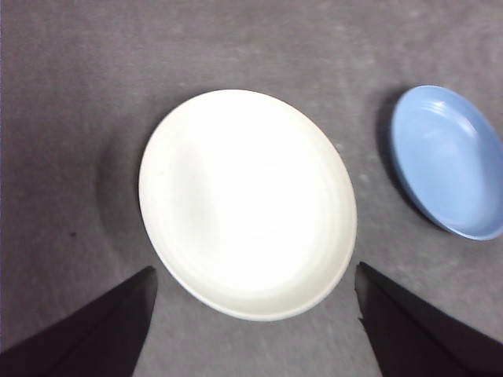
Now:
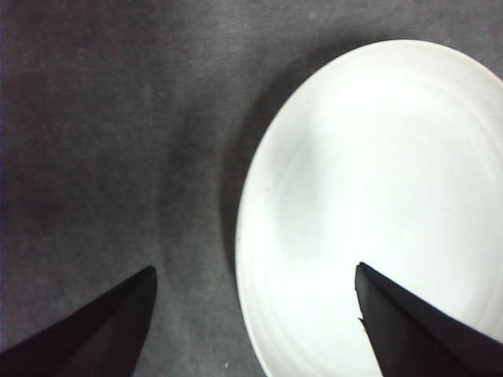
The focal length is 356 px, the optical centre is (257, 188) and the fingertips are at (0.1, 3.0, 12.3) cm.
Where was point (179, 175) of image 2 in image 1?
[107, 167]
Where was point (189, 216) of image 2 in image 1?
[115, 190]
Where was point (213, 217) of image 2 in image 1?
[130, 190]
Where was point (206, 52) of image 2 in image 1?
[120, 104]
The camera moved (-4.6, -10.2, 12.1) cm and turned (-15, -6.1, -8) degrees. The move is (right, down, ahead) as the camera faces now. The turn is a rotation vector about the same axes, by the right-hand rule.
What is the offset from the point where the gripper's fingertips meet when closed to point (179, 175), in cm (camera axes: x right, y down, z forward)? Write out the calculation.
Match in image 1: (107, 167)
Lens distortion: small
With the camera's turn undone = (107, 167) rotated by (15, 6.1, 8) degrees = (154, 54)
Shift in y = 54 − 175 = -121 px
Pixels from centre = 54 − 188 = -134 px
Depth = (focal length × move down − pixels from centre × move ahead) ÷ shift = (356 × (-10.2) − (-134) × 12.1) ÷ (-121) = (-3631.2 − (-1621.4)) ÷ (-121) = -2009.8 ÷ (-121) = 16.6 cm
Right of the camera = (x − centre x) × depth ÷ focal length = (179 − 257) × 16.6 ÷ 356 = -3.6 cm
Down from the camera = (y − centre y) × depth ÷ focal length = (175 − 188) × 16.6 ÷ 356 = -0.6 cm
From the fingertips = (right, down, depth) − fingertips = (-3.6, -0.6, 16.6) − (0.1, 3.0, 12.3) = (-3.7, -3.6, 4.3) cm
Is that point where the fingertips would close? no
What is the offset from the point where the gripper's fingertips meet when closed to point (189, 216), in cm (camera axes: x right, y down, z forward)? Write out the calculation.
Match in image 1: (115, 190)
Lens distortion: small
With the camera's turn undone = (115, 190) rotated by (15, 6.1, 8) degrees = (160, 79)
Shift in y = 79 − 216 = -137 px
Pixels from centre = 79 − 188 = -109 px
Depth = (focal length × move down − pixels from centre × move ahead) ÷ shift = (356 × (-10.2) − (-109) × 12.1) ÷ (-137) = (-3631.2 − (-1318.9)) ÷ (-137) = -2312.3 ÷ (-137) = 16.9 cm
Right of the camera = (x − centre x) × depth ÷ focal length = (189 − 257) × 16.9 ÷ 356 = -3.2 cm
Down from the camera = (y − centre y) × depth ÷ focal length = (216 − 188) × 16.9 ÷ 356 = 1.3 cm
From the fingertips = (right, down, depth) − fingertips = (-3.2, 1.3, 16.9) − (0.1, 3.0, 12.3) = (-3.3, -1.7, 4.6) cm
Is that point where the fingertips would close? no
